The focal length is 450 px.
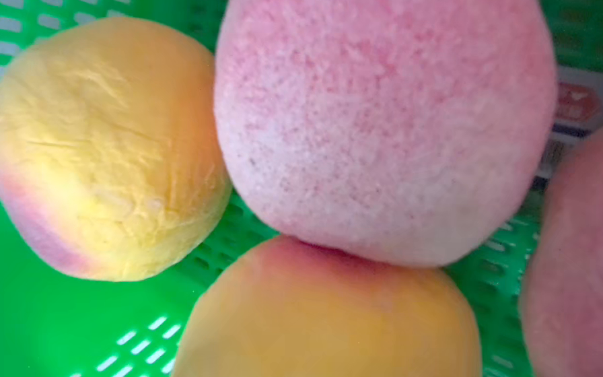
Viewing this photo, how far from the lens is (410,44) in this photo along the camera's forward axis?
0.08 meters

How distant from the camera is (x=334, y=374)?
0.09m

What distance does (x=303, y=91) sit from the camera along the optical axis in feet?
0.29

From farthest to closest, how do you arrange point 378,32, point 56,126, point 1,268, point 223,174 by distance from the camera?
point 1,268 > point 223,174 > point 56,126 > point 378,32

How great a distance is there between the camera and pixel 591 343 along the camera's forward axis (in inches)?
2.99

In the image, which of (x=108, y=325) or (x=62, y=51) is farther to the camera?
(x=108, y=325)

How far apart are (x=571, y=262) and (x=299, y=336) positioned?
5.1cm

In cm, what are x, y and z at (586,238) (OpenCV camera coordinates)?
(5.0, 0.8, 7.7)

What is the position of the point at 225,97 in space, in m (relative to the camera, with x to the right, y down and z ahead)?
(-0.016, -0.018, 0.098)

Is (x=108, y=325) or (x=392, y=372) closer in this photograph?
(x=392, y=372)

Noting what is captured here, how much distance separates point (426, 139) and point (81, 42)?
9.2 cm

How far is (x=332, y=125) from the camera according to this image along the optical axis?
87 millimetres

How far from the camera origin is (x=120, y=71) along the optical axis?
116mm

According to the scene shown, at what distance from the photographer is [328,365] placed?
86 mm

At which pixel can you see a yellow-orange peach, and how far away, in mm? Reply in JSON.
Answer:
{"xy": [324, 355], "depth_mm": 87}

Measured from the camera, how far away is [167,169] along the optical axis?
0.12 m

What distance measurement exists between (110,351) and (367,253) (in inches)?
4.29

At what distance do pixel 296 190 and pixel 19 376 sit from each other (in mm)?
112
